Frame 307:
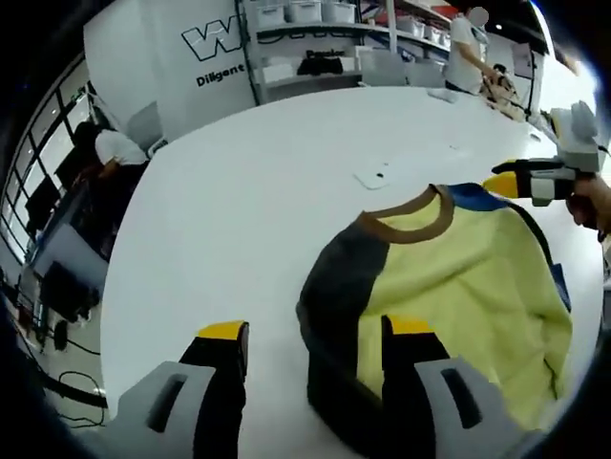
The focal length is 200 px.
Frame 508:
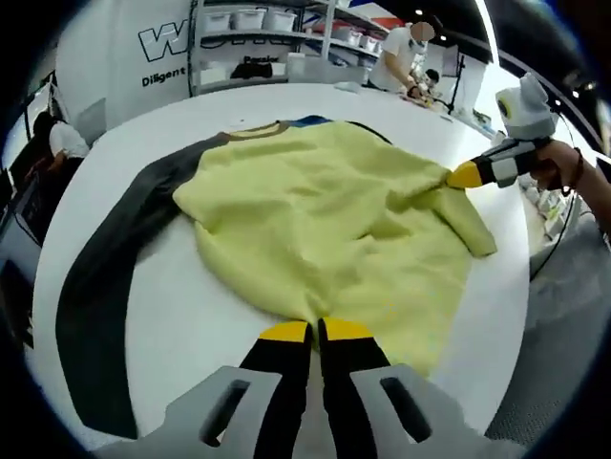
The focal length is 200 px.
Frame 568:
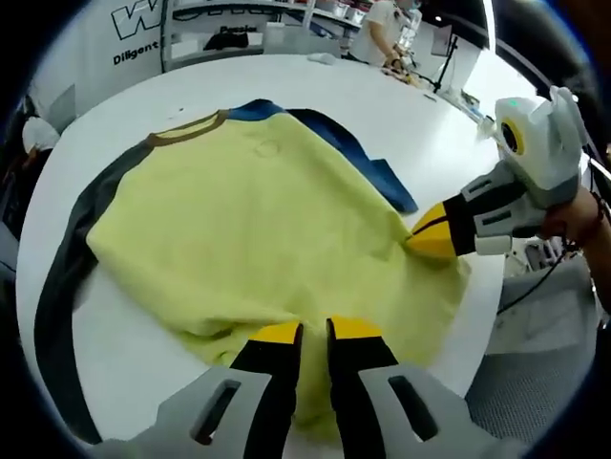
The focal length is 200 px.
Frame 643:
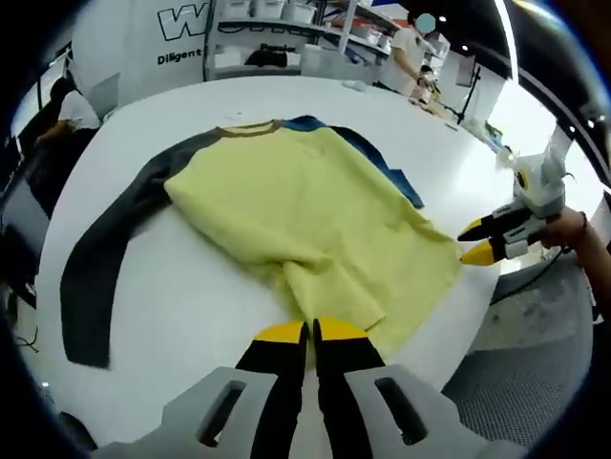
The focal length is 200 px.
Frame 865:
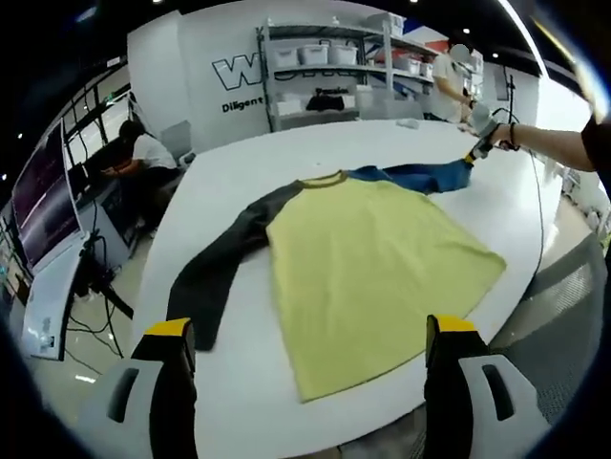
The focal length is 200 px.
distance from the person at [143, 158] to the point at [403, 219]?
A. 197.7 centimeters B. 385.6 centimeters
A
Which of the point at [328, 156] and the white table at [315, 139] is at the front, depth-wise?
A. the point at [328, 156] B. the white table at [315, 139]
A
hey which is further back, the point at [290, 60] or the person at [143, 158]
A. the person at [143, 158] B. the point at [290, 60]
B
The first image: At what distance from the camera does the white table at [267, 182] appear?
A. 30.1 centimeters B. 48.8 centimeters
A
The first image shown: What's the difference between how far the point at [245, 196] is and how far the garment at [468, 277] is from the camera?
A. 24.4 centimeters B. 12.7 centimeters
B
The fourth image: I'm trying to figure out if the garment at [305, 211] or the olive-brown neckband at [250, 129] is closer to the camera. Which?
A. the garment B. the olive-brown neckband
A
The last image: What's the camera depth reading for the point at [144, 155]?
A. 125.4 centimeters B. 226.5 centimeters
A
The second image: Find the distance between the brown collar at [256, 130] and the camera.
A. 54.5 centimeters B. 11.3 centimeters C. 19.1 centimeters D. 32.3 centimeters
D
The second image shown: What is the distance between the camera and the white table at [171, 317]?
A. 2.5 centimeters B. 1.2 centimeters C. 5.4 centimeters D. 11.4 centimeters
D
